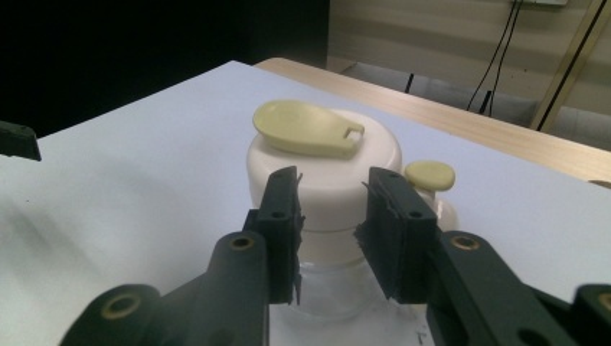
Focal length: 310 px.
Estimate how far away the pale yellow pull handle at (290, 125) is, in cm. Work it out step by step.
True size ~ 4.9 cm
Edges: (255, 118), (353, 138)
Size in pixels = sqrt((353 - 255)**2 + (138 - 118)**2) = 100 px
Depth = focal length * true size / size in pixels = 310 * 4.9 / 100 = 15.2 cm
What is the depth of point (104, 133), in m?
0.40
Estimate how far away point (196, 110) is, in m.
0.43
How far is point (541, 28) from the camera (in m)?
1.09
